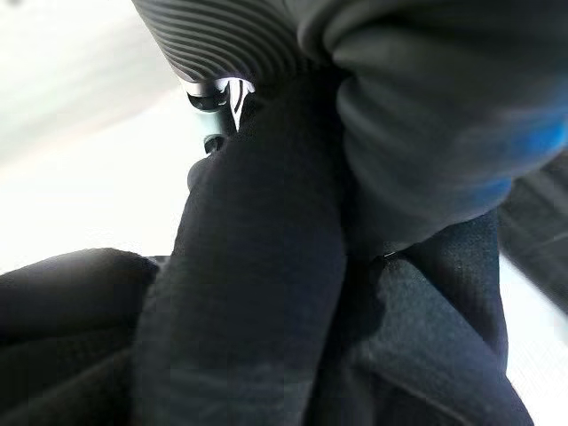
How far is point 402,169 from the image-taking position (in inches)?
2.42

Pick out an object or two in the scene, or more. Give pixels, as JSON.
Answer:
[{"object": "dark cloth", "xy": [266, 294]}]

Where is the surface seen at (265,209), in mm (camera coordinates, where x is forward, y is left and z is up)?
(61, 6, 4)

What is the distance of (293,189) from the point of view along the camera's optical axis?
6.3 centimetres

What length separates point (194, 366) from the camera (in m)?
0.05

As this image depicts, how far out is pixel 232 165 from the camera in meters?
0.06

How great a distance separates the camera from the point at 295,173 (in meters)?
0.06

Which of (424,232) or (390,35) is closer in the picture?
(390,35)

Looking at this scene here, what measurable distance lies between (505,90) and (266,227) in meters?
0.05

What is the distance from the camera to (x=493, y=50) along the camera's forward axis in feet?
0.15

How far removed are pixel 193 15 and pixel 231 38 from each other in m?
0.01

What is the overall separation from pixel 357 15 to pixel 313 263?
48 mm

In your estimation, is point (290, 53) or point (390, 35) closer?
point (390, 35)

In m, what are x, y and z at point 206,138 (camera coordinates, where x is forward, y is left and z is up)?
(0.140, 0.044, 0.046)

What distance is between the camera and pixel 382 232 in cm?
6.9

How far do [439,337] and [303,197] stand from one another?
4.5cm

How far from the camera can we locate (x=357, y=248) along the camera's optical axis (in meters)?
0.07
